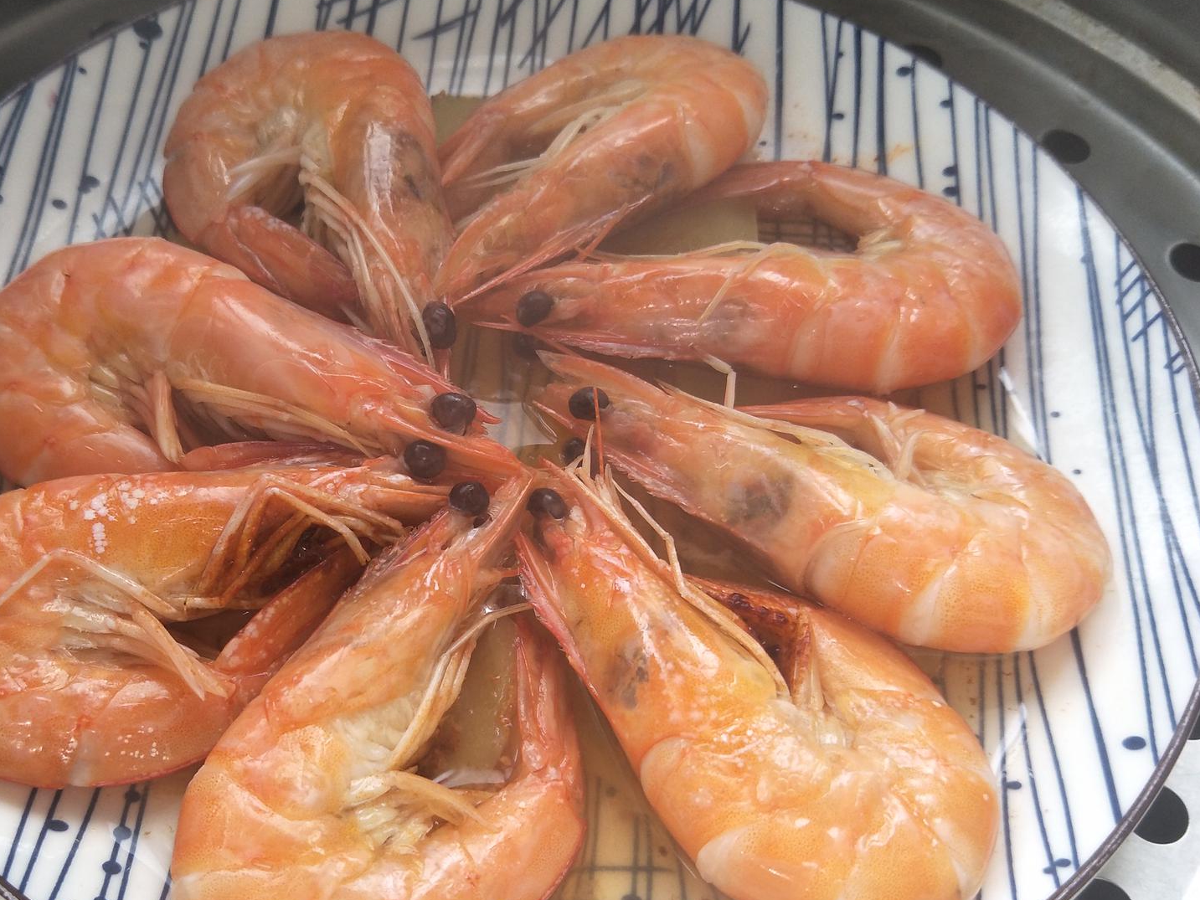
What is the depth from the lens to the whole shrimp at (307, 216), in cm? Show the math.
Edge pixels: (337, 31), (339, 320)
Actual size across the view ~ 5.1 cm
Size in the image = sqrt((339 - 337)**2 + (320 - 31)**2) = 289 px
Focal length ~ 1190 px
Depth = focal length * actual size / size in the image = 1190 * 5.1 / 289 = 21.0 cm
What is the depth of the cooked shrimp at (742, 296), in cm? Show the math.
Edge pixels: (513, 278), (1001, 348)
Actual size across the view ~ 8.4 cm
Size in the image = sqrt((1001 - 513)**2 + (348 - 278)**2) = 493 px
Depth = focal length * actual size / size in the image = 1190 * 8.4 / 493 = 20.3 cm
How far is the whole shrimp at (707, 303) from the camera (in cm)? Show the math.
Edge pixels: (505, 282), (996, 351)
Actual size across the view ~ 8.5 cm
Size in the image = sqrt((996 - 505)**2 + (351 - 282)**2) = 496 px
Depth = focal length * actual size / size in the image = 1190 * 8.5 / 496 = 20.4 cm
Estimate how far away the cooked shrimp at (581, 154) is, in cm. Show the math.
Edge pixels: (438, 275), (767, 97)
Actual size across the view ~ 6.8 cm
Size in the image = sqrt((767 - 438)**2 + (275 - 97)**2) = 374 px
Depth = focal length * actual size / size in the image = 1190 * 6.8 / 374 = 21.6 cm
